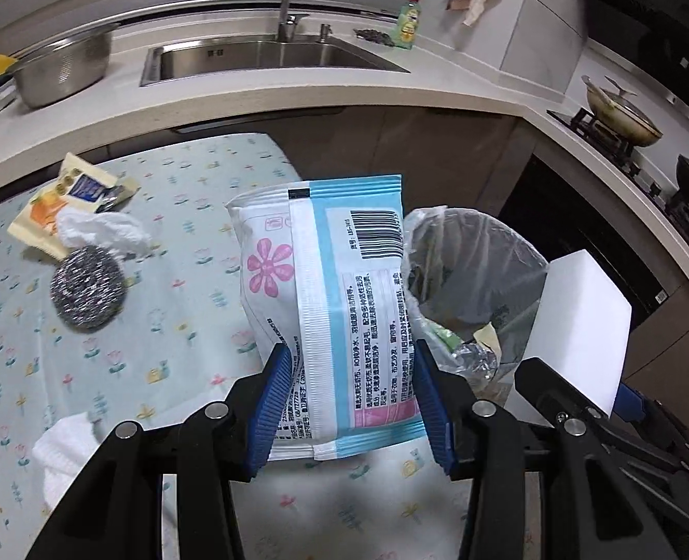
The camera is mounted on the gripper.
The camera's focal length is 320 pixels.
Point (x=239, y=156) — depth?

38.8 cm

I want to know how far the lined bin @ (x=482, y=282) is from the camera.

44.5 cm

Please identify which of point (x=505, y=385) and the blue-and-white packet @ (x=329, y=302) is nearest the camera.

The blue-and-white packet @ (x=329, y=302)

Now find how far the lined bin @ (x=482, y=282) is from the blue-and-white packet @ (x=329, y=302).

39.6 cm

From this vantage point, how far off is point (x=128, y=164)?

35.0 cm

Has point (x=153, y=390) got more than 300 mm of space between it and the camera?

Nope

